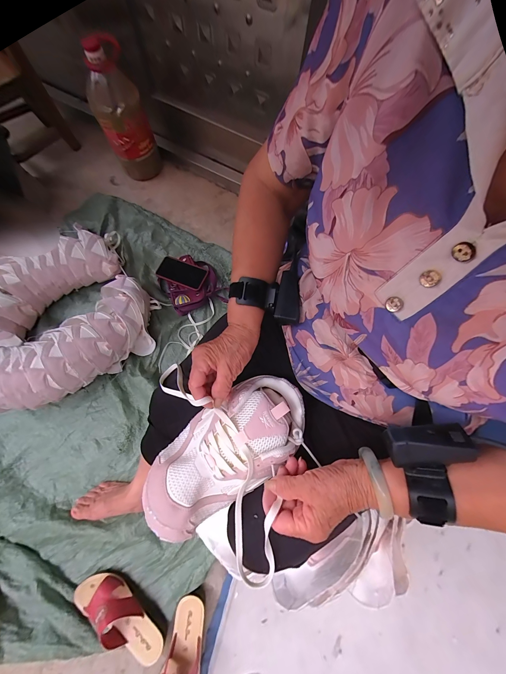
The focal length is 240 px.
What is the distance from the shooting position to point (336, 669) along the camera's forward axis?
22.15 inches

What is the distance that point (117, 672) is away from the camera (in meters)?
0.559

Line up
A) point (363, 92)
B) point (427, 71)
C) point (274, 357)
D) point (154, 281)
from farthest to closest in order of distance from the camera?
point (154, 281), point (274, 357), point (363, 92), point (427, 71)

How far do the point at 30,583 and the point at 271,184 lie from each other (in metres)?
0.961

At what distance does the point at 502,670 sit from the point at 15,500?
3.971 ft

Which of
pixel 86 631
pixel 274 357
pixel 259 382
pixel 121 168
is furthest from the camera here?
pixel 121 168

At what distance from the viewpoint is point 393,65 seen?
5.72 inches

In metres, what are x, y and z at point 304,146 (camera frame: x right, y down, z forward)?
(0.049, -0.182, 0.230)

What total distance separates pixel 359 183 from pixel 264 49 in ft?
2.368

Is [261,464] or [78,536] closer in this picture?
[261,464]

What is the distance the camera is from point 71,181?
0.946 meters

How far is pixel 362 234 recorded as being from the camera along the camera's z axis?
0.199m

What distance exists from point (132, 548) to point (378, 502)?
0.657m

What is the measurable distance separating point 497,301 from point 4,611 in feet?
3.345

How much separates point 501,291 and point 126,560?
2.848 feet

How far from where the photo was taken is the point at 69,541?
61.1cm

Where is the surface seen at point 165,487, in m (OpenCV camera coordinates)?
(-0.110, 0.188, 0.311)

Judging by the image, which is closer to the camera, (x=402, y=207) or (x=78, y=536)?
(x=402, y=207)

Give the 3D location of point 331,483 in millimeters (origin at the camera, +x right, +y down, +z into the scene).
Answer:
(81, 152, 257)

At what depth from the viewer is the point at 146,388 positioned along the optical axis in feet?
2.234

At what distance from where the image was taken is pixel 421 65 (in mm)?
138

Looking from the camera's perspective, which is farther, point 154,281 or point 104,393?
point 154,281

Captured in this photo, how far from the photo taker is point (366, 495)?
24.9 centimetres
